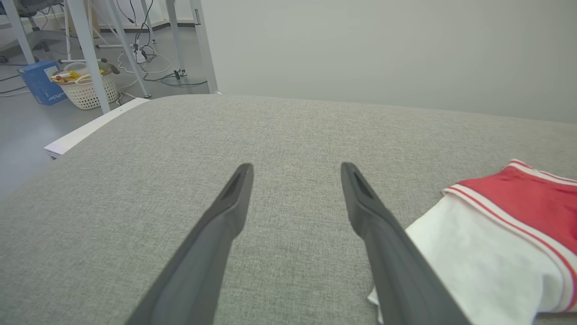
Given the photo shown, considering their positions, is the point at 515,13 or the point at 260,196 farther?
the point at 515,13

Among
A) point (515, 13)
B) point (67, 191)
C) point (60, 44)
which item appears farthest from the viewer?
point (60, 44)

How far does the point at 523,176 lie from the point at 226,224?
0.264 metres

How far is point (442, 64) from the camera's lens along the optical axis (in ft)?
1.612

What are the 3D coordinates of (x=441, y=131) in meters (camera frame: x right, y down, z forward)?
(0.197, -0.031, 0.279)

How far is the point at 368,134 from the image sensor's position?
26.7 cm

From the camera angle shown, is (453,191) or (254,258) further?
(453,191)

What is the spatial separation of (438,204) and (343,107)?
20.2 centimetres

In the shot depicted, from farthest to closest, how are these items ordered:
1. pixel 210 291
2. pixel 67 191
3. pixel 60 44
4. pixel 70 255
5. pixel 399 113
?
pixel 60 44
pixel 399 113
pixel 67 191
pixel 70 255
pixel 210 291

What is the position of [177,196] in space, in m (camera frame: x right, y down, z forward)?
(-0.099, 0.037, 0.195)

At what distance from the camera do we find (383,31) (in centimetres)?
47.4

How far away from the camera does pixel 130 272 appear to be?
146 millimetres

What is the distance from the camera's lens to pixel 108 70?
43.59 inches

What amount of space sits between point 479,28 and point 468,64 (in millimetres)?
76

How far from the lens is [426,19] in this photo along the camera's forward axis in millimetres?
444

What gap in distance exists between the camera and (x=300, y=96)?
1.998ft

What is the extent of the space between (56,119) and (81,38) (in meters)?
0.538

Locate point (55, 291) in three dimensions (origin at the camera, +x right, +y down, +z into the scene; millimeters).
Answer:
(-156, 92, 136)

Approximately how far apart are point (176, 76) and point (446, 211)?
5.237 feet

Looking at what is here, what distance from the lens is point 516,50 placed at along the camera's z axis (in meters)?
0.444

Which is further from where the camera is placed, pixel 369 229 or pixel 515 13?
pixel 515 13

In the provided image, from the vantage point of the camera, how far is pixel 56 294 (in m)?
0.135

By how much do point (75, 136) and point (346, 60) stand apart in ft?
2.572
